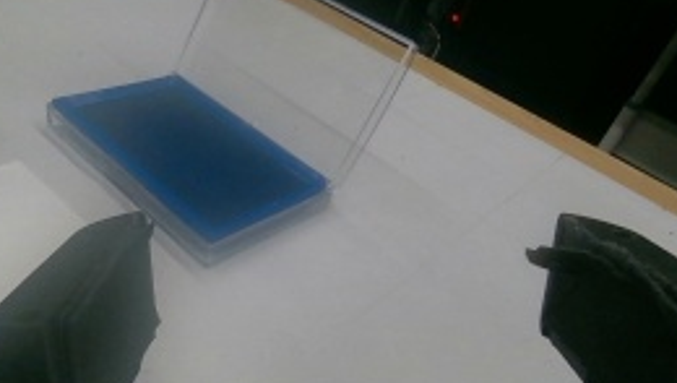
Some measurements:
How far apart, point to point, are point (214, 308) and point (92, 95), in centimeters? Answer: I get 15.7 centimeters.
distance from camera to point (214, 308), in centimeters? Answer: Its depth is about 23.1 centimeters.
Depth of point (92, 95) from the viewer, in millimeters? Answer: Point (92, 95) sits about 313 millimeters away.
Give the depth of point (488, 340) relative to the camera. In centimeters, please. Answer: 26.2 centimeters.
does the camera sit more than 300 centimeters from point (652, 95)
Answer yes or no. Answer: No
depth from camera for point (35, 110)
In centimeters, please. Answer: That's 31.2 centimeters.
